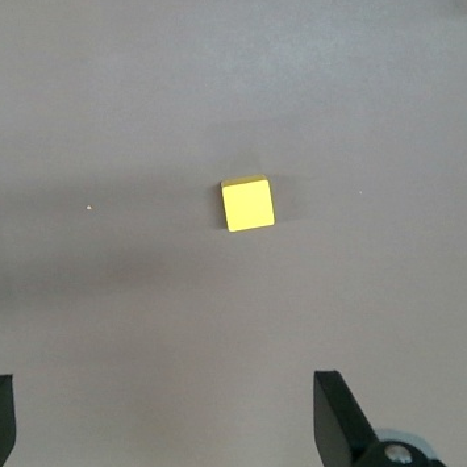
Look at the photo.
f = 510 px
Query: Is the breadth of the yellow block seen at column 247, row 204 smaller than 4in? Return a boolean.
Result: True
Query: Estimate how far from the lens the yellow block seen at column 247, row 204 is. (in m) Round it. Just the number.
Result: 0.54
